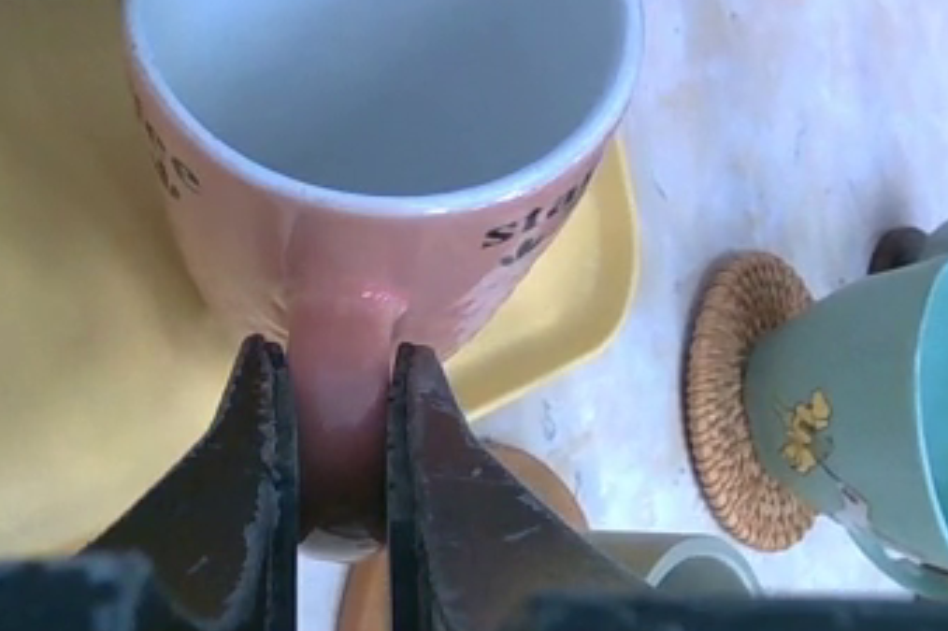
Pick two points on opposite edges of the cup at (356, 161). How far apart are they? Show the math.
Actual span ≈ 5.9 cm
Endpoints: (127, 24), (529, 265)
Span in the image = √((529 − 127)² + (265 − 24)²) = 469 px
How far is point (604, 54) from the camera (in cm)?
14.3
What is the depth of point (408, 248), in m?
0.129
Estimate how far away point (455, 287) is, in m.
0.139
